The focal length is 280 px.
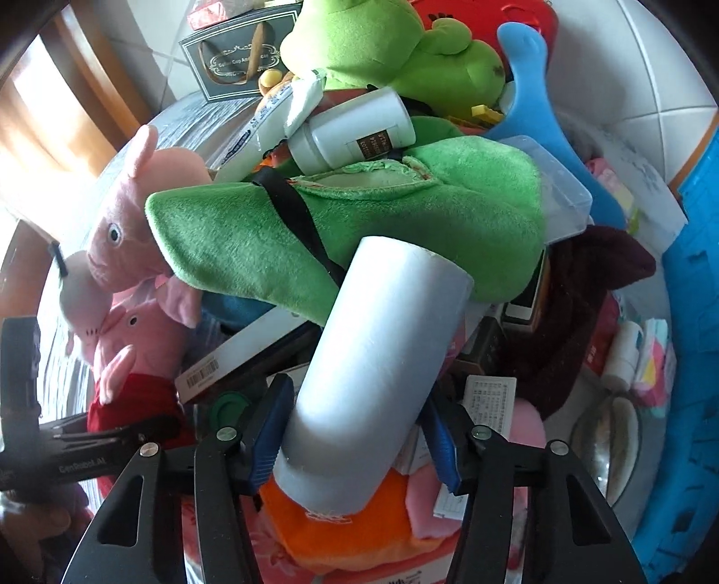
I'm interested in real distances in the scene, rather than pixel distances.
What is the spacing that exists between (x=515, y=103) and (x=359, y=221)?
7.83 inches

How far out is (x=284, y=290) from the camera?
0.116 metres

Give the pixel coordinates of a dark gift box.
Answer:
(238, 59)

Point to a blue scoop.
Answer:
(534, 90)

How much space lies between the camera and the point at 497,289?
124 mm

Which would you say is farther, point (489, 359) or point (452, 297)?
point (489, 359)

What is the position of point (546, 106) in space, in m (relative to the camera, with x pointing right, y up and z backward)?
(0.164, 0.168, -0.150)

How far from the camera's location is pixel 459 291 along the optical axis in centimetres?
8.7

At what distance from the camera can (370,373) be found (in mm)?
85

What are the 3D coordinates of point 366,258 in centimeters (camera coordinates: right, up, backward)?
(0.3, 1.4, -9.2)

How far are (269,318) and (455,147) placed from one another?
0.548 feet

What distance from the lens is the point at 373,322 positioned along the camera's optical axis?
86mm

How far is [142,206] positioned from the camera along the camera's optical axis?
0.124m

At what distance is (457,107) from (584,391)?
0.277 metres

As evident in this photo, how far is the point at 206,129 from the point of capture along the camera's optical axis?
1.153ft

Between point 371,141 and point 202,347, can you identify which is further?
point 202,347

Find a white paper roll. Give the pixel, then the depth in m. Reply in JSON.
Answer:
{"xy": [377, 373], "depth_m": 0.085}

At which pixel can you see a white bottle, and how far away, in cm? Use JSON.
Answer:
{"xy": [355, 130], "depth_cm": 14.4}

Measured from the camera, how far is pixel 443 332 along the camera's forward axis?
0.088 meters

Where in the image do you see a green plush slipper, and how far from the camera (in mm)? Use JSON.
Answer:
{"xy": [360, 225], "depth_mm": 107}

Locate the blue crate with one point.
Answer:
(691, 315)

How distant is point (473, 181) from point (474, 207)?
0.034 metres

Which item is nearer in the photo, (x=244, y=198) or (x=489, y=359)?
(x=244, y=198)
